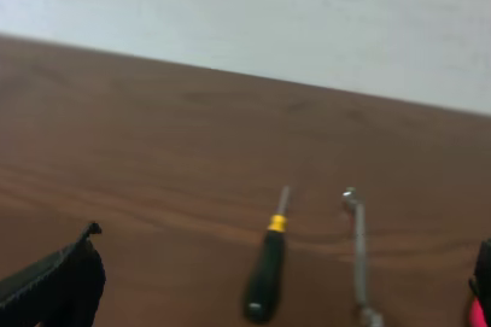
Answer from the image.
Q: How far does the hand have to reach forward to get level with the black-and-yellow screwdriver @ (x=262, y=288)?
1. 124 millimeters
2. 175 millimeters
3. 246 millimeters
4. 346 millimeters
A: 1
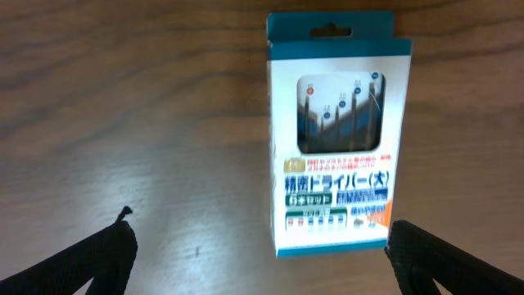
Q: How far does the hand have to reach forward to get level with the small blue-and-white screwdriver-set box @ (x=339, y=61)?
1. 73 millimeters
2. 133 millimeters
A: 1
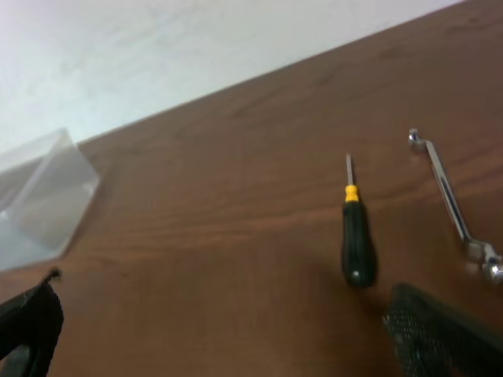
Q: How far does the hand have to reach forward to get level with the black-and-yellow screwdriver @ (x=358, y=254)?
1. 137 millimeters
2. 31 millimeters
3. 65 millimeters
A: 1
